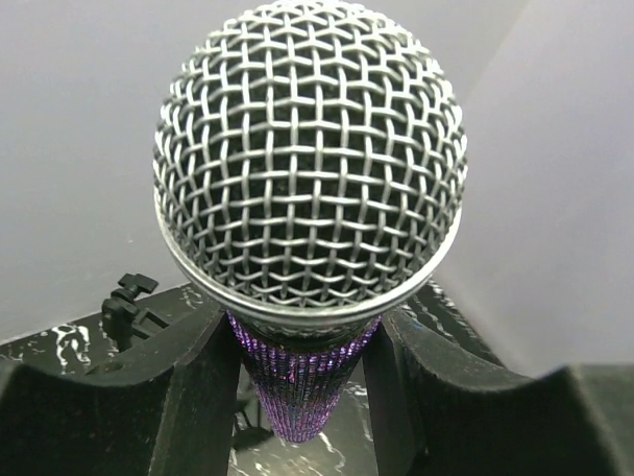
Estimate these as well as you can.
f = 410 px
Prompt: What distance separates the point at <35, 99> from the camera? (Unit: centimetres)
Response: That's 33.2 centimetres.

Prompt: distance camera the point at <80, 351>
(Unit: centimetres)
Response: About 52.8 centimetres.

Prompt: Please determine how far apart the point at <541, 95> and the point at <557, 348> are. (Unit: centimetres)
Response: Roughly 38.5 centimetres.

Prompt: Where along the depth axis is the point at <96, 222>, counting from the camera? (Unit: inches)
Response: I'd say 18.1 inches.

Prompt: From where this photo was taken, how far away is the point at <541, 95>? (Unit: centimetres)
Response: About 58.0 centimetres from the camera.

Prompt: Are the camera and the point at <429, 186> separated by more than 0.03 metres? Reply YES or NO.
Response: YES

